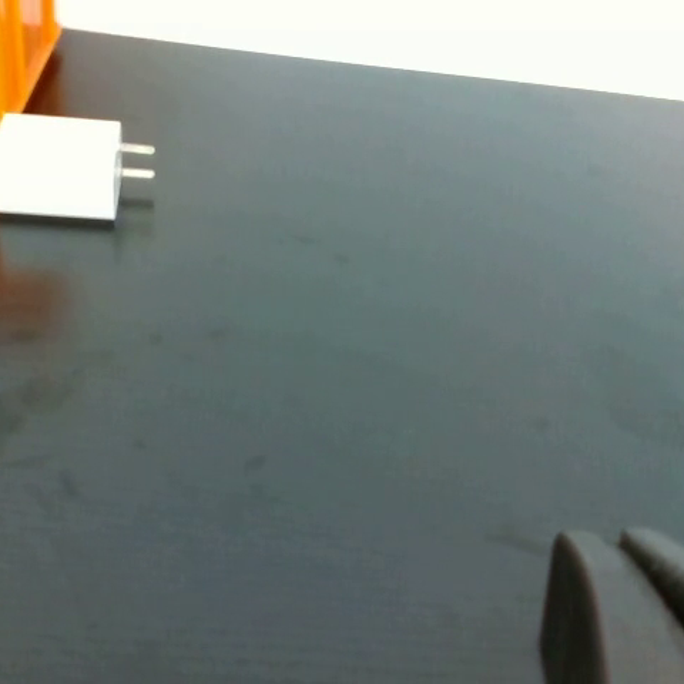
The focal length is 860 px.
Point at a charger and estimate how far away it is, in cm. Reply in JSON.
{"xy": [54, 168], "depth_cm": 36.8}
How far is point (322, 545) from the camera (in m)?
0.265
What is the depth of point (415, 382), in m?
0.326
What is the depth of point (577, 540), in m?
0.111
